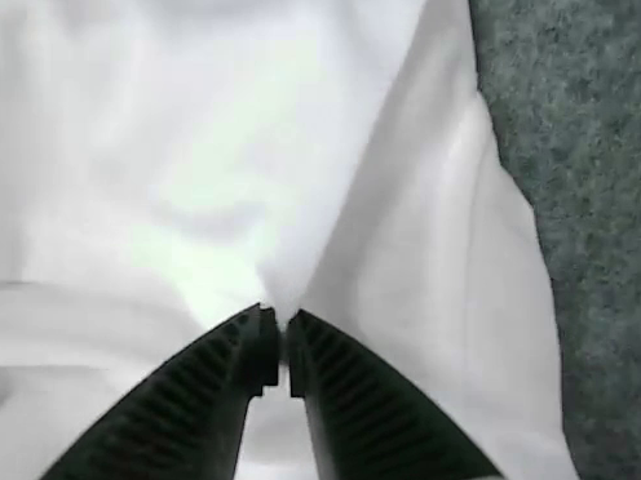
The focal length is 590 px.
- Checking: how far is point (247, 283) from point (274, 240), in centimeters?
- ~1.4 cm
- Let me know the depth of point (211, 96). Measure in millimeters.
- ~138 mm
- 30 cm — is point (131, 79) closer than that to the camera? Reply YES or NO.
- YES
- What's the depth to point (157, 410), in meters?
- ~0.098 m
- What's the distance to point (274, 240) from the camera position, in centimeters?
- ~14.6 cm
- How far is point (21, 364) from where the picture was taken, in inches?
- ~6.4 in
